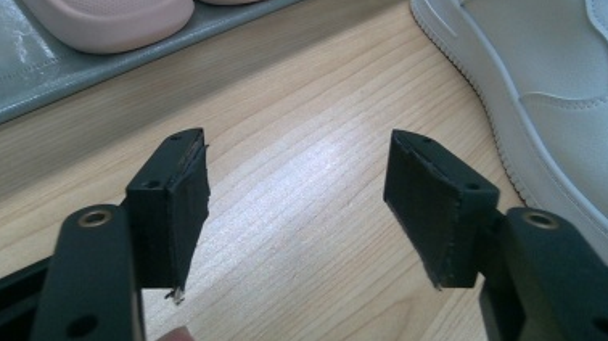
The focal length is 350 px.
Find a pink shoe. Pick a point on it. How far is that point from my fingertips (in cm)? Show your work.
Where the fingertips would meet: at (290, 145), depth ≈ 10.8 cm
Pink shoe: at (110, 10), depth ≈ 19.3 cm
Ahead = object depth - fingertip depth = 19.3 - 10.8 = 8.5 cm
Right of the fingertips ≈ -9.6 cm
Down from the fingertips ≈ -7.9 cm
Distance = sqrt(ahead^2 + right^2 + down^2) = sqrt(8.5^2 + (-9.6)^2 + (-7.9)^2) = 15.1 cm
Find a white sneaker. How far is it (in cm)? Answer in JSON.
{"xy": [520, 21], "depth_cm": 20.2}
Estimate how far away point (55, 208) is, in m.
0.165
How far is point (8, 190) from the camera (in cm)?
16.6
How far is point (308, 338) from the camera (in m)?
0.151
